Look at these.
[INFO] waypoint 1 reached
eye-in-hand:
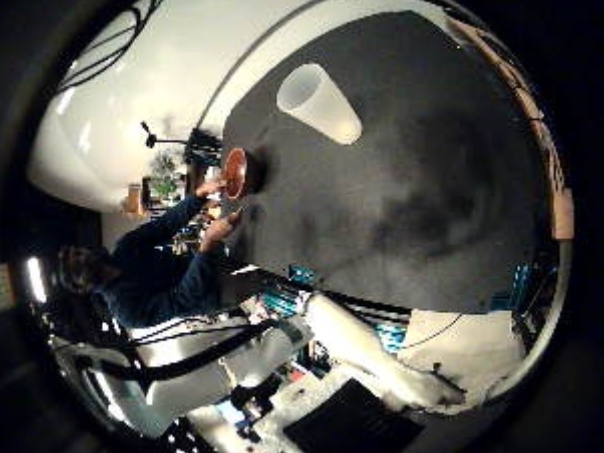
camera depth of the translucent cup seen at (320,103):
18.5 cm
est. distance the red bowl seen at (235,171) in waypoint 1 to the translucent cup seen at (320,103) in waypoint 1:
48.8 cm
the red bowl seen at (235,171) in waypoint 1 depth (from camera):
57.1 cm
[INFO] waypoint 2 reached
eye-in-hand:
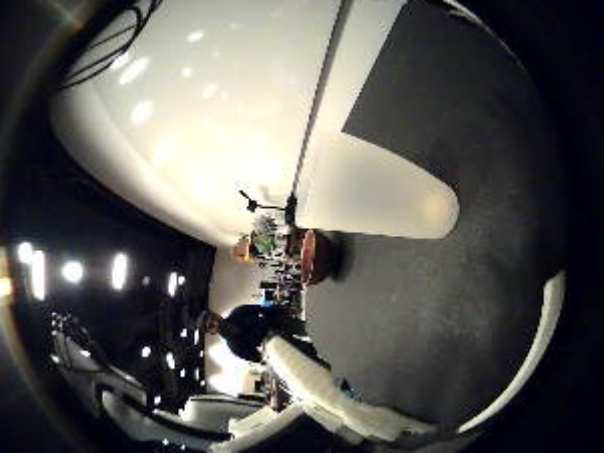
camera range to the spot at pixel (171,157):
87.5 cm
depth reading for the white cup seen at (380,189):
10.2 cm
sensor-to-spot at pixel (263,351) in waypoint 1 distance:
30.7 cm
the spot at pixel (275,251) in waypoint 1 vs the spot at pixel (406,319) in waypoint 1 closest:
The spot at pixel (406,319) in waypoint 1
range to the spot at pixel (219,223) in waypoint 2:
238.3 cm
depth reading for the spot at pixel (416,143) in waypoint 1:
22.8 cm
